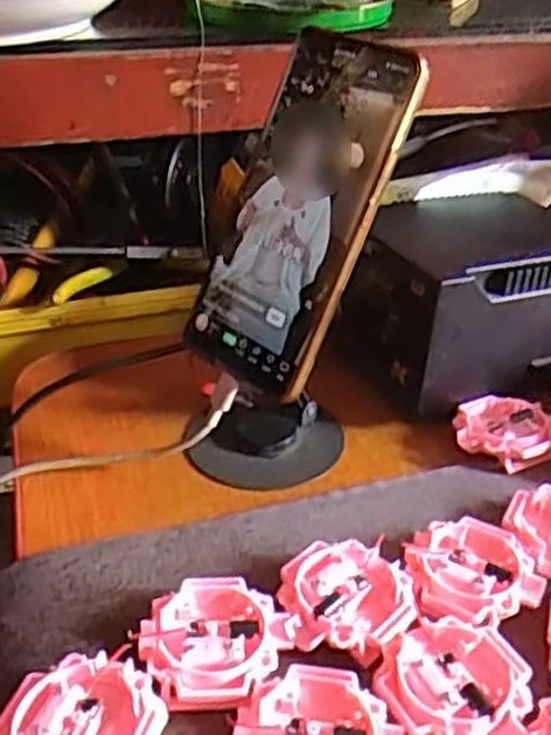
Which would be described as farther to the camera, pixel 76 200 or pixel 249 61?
pixel 76 200

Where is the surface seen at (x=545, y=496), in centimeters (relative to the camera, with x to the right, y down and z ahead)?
(12.6, 6.0, 39.0)

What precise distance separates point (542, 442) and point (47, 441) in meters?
0.256

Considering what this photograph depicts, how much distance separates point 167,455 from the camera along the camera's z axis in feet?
1.374

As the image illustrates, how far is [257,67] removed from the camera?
476mm

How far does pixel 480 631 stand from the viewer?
1.062 feet

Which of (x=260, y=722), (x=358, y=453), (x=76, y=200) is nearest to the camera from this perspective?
(x=260, y=722)

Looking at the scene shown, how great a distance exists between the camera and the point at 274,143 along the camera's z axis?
0.397 m

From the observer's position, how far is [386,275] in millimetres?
463

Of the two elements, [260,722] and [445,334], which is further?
[445,334]

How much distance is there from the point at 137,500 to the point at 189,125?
215mm

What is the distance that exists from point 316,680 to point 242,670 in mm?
27

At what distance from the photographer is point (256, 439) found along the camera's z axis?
43.9 cm

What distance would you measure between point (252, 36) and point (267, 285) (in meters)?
0.191

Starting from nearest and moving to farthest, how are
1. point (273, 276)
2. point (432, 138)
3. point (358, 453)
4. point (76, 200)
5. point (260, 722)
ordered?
point (260, 722) → point (273, 276) → point (358, 453) → point (76, 200) → point (432, 138)

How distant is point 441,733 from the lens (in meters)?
0.287

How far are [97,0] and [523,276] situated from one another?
27.0cm

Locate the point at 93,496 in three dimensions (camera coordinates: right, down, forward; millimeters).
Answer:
(-88, 62, 413)

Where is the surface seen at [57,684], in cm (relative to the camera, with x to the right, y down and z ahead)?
(-7.5, 10.9, 29.9)

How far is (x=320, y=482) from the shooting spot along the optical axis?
16.44 inches

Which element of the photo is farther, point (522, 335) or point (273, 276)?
point (522, 335)

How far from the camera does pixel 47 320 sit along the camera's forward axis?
535mm

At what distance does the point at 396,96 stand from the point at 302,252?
0.263 ft
